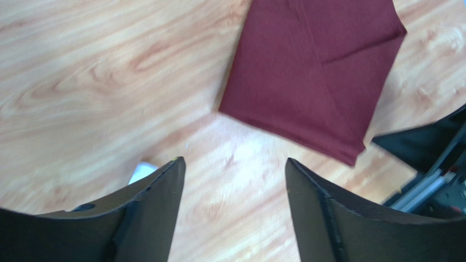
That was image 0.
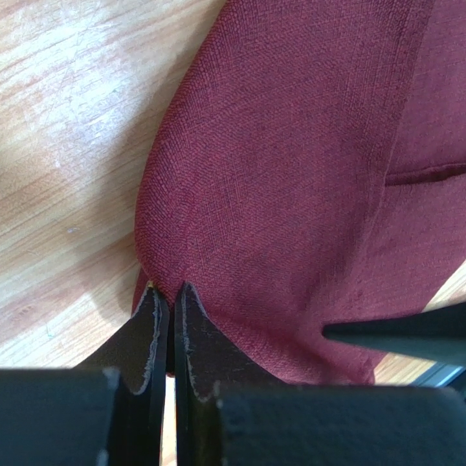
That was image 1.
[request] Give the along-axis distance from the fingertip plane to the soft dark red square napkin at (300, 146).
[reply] Approx. 6.0 cm
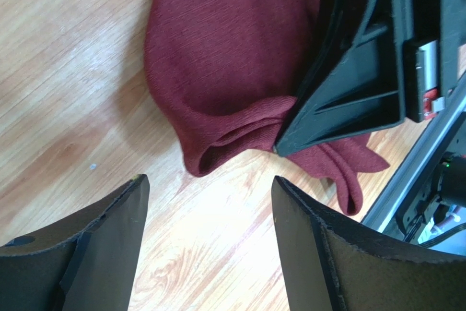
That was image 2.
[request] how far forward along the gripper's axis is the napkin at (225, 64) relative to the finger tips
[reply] Approx. 8.4 cm
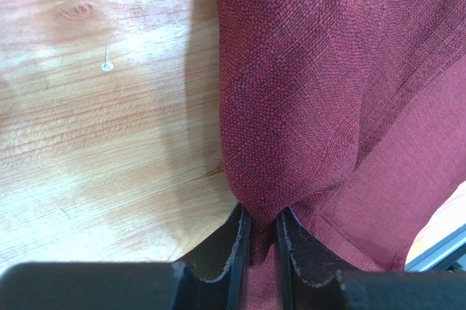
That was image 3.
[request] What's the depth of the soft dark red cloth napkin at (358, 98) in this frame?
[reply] Approx. 13.9 cm
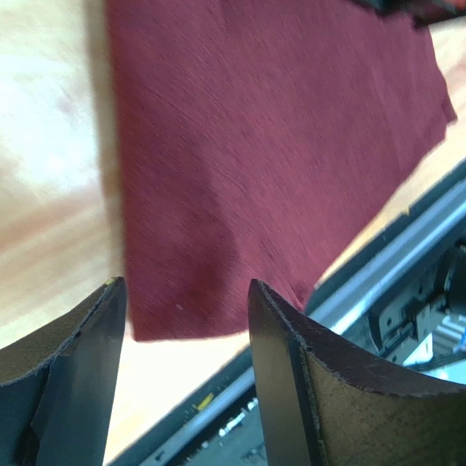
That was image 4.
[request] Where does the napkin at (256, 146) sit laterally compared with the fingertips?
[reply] 3.3 cm to the right
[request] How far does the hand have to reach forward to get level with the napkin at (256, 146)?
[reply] Approx. 8.8 cm
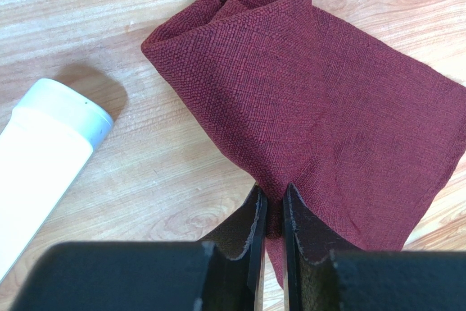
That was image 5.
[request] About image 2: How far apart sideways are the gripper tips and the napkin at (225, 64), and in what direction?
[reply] 0.8 cm to the right
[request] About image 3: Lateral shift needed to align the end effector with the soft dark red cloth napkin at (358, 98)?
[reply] 4.2 cm to the right
